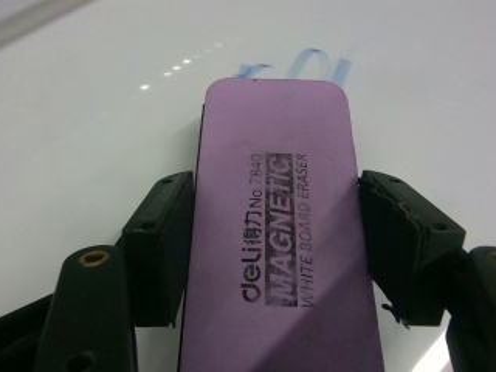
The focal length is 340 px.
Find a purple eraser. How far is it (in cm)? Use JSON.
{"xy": [279, 315], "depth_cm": 7.6}
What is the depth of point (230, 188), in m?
0.089
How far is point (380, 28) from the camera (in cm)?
17.1
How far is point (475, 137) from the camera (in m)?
0.143
